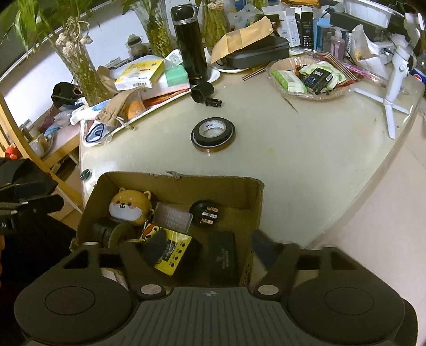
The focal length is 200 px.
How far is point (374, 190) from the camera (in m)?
0.264
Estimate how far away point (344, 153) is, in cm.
31.2
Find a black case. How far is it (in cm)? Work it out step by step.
Position in the image: (222, 256)
Endpoints: (206, 260), (237, 257)
Span in the image = sqrt((237 - 206)^2 + (260 - 257)^2) = 31 px
True span: about 3.7 cm
Depth = focal length * true span / span in the image = 200 * 3.7 / 31 = 23.9 cm
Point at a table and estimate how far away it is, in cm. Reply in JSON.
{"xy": [306, 149], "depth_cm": 33.3}
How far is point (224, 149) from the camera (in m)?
0.364
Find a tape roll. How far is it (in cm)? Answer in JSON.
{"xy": [213, 134], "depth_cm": 37.1}
